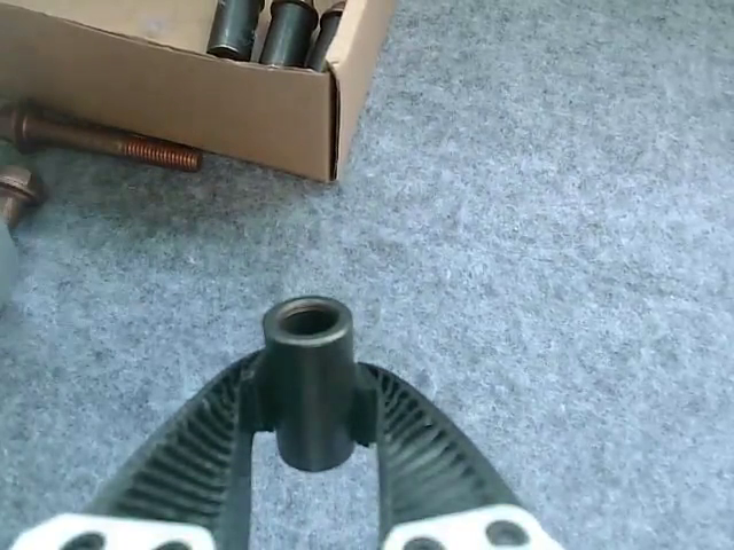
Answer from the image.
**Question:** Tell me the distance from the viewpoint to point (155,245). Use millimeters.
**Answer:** 202 millimeters

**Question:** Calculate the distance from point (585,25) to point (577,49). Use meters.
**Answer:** 0.015 meters

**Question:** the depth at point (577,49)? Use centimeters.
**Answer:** 23.6 centimeters

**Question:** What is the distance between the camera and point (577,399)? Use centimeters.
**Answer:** 18.8 centimeters

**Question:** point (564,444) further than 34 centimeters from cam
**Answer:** No

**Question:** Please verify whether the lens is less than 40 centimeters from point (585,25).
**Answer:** Yes

